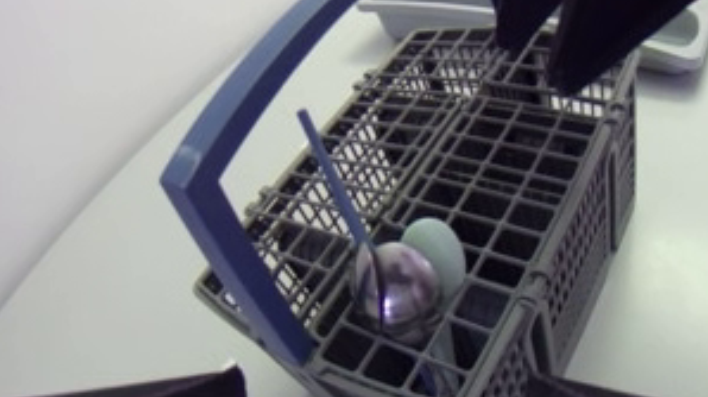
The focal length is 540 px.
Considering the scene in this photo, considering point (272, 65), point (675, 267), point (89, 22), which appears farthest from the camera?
point (89, 22)

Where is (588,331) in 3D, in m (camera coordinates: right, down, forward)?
(0.133, 0.075, 0.279)

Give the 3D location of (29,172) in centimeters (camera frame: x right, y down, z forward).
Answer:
(-39.2, -3.9, 56.5)

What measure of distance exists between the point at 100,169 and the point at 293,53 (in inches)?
22.10

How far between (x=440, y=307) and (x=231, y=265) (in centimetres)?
7.3

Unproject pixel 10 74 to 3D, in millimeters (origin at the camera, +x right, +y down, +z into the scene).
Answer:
(-397, -149, 519)

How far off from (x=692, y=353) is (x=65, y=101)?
0.663 metres

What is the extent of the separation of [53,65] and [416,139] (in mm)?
502

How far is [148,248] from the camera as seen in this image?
1.632ft

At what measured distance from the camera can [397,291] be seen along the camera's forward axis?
178 millimetres

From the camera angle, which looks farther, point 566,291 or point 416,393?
point 566,291

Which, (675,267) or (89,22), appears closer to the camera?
(675,267)

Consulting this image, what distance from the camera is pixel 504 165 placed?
233 mm

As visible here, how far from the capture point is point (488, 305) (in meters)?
0.188

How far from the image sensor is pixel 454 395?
174mm

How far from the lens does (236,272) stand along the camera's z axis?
0.164m

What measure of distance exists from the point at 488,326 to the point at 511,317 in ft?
0.051

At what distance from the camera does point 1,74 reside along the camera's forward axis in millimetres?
510

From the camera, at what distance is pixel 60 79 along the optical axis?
1.863ft

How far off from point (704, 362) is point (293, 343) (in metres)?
0.220

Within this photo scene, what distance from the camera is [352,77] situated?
1.864ft

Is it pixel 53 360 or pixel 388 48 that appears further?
pixel 388 48

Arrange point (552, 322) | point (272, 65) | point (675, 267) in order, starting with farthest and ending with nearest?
1. point (675, 267)
2. point (552, 322)
3. point (272, 65)
